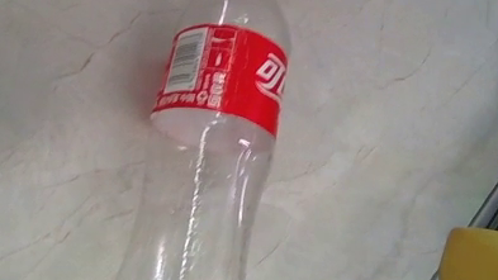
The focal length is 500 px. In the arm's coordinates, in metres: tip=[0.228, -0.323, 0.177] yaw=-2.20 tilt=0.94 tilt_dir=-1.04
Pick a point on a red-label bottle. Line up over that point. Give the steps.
Red-label bottle: at (216, 145)
Where the gripper would land: (20, 264)
Gap right in the picture ≈ 0.068 m
Gap up in the picture ≈ 0.049 m
Picture right, in the arm's axes = (cos(yaw), sin(yaw)) = (cos(-2.20), sin(-2.20)) = (-0.589, -0.808)
Picture up, in the arm's axes = (-sin(yaw), cos(yaw)) = (0.808, -0.589)
Move = gap right × picture right + gap up × picture up = 0.068 × (-0.589, -0.808) + 0.049 × (0.808, -0.589) = (0.000, -0.084) m
Target = tip + move = (0.228, -0.323) + (0.000, -0.084) = (0.228, -0.407) m
Distance to move = √(0.000² + (-0.084)²) = 0.084 m
Already lined up (within 0.02 m)? 0.084 ≥ 0.02, so no
